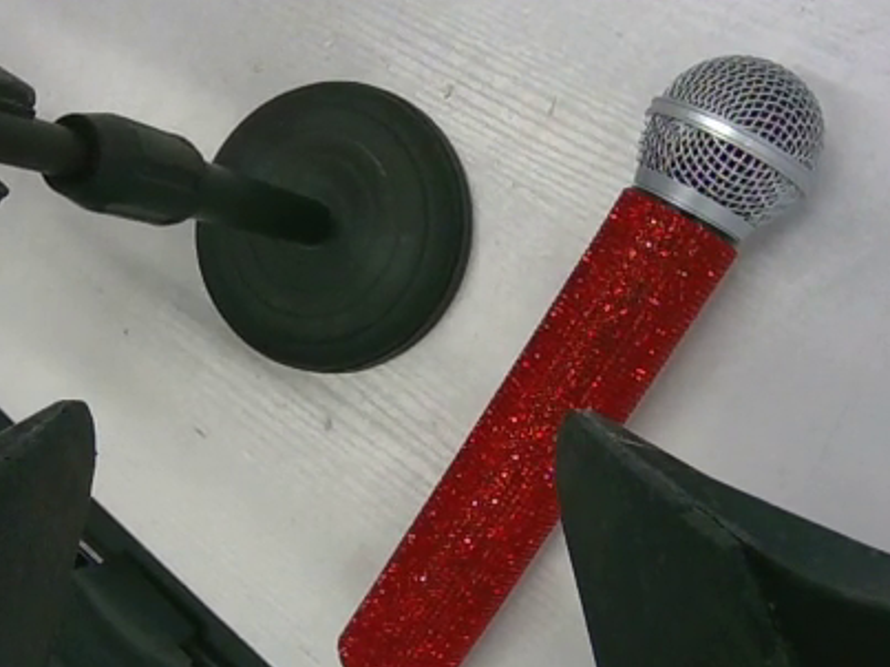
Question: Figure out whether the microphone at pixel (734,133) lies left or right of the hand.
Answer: That's right.

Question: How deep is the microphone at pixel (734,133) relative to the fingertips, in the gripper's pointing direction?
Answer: The microphone at pixel (734,133) is 11 centimeters ahead.

